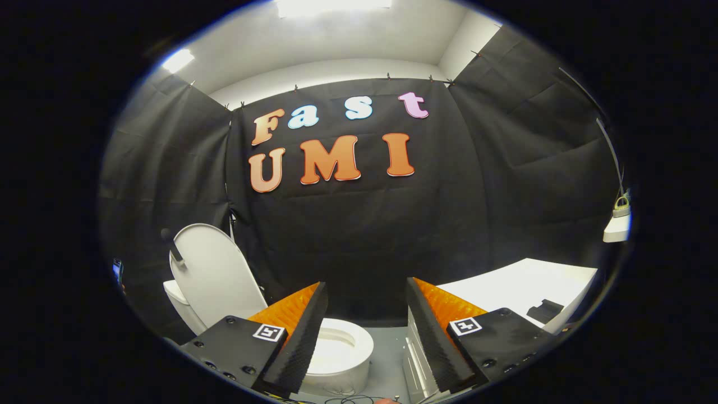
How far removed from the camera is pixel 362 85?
1130mm

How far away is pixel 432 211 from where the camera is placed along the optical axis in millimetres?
1039

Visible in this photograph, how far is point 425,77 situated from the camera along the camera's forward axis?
1119mm

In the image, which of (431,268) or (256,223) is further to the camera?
(256,223)

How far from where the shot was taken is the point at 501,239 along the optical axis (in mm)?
925

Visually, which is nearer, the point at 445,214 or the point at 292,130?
the point at 445,214

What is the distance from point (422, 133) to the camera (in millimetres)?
1065

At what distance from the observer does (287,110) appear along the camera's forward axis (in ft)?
3.836

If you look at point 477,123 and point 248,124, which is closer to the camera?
point 477,123

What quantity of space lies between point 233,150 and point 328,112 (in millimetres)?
896

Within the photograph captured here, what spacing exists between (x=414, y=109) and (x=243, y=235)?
5.533 ft

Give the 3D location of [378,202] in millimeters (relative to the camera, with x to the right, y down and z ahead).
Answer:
(84, -47, 1068)

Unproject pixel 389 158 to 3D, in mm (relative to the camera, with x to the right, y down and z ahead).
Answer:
(153, -354, 1072)

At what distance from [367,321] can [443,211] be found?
100.5cm

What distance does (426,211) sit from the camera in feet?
3.420

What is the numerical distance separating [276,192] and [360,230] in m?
0.640

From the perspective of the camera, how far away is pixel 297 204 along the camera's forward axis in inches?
44.16

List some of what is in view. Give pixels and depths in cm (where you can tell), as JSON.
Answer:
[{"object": "small white fixture", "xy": [617, 228]}, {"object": "cistern", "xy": [176, 299]}, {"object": "toilet lid", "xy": [215, 275]}, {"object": "black cloth wall", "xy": [359, 242], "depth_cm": 107.3}]
